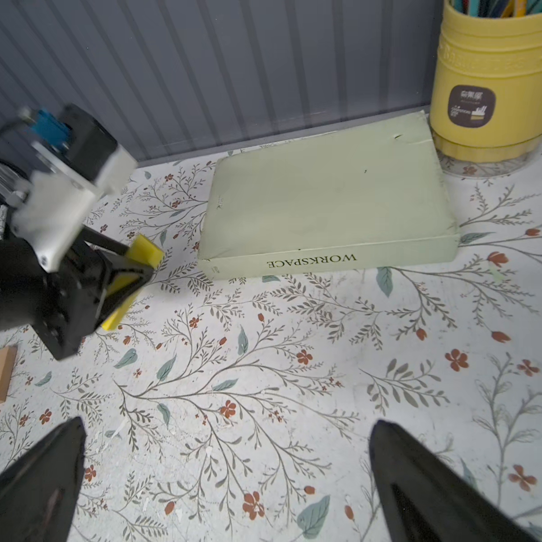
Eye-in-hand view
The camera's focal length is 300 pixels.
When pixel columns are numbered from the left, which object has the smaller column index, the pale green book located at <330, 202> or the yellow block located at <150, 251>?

the yellow block

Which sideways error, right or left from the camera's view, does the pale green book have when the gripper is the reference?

right

